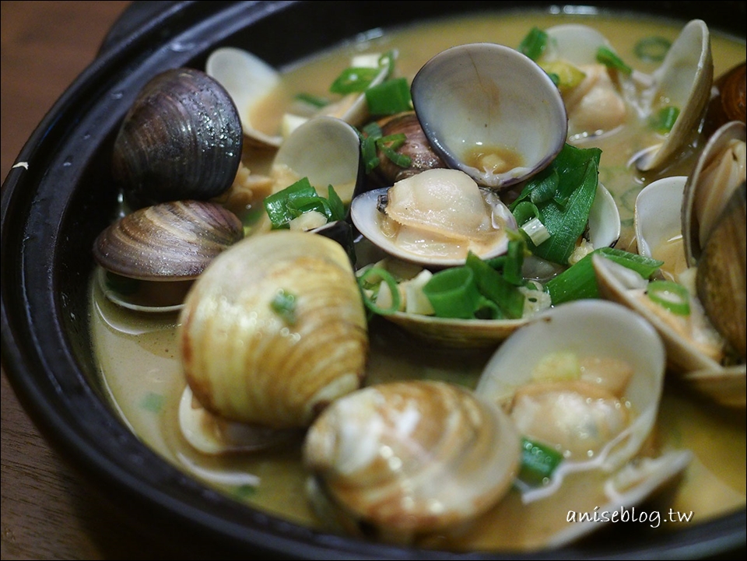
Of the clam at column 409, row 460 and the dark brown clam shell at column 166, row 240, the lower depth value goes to the clam.
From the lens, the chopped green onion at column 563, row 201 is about 248 millimeters away.
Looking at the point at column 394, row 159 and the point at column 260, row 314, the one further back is the point at column 394, row 159.
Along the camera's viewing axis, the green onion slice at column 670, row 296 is 222 millimeters out.
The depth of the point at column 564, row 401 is 211 millimeters.
